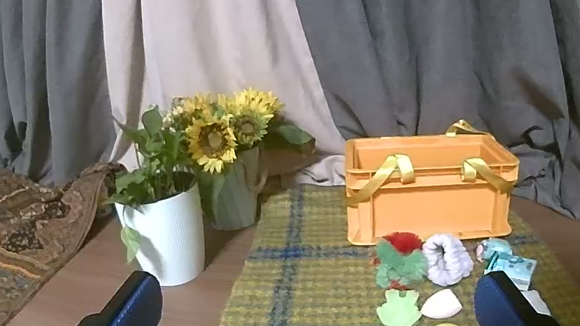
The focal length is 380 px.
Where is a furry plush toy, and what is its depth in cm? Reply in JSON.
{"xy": [399, 259], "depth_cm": 49.9}
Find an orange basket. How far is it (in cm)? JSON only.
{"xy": [420, 184], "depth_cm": 58.2}
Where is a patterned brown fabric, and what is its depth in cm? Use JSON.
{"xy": [12, 231], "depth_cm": 66.0}
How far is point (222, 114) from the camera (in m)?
0.623
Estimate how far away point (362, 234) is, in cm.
62.4
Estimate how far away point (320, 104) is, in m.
0.868
